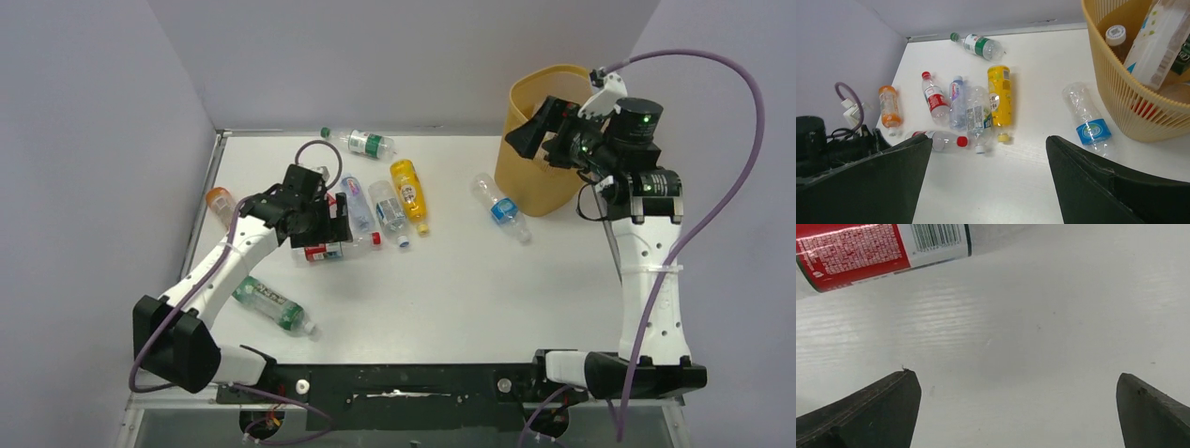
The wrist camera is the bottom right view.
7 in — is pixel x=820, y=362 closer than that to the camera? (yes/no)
No.
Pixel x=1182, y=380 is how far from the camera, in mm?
About 368 mm.
